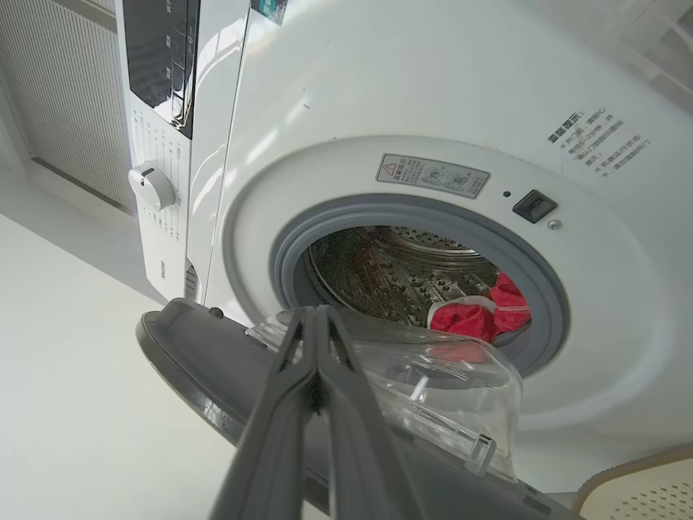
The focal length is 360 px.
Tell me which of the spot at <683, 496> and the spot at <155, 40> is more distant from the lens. spot at <683, 496>
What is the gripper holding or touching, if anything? The gripper's fingers look closed, and it doesn't seem to be holding anything.
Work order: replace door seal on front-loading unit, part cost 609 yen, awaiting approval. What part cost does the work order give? The work order gives a part cost of 609 yen.
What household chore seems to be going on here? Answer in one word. Laundry
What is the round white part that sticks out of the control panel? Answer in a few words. A control dial
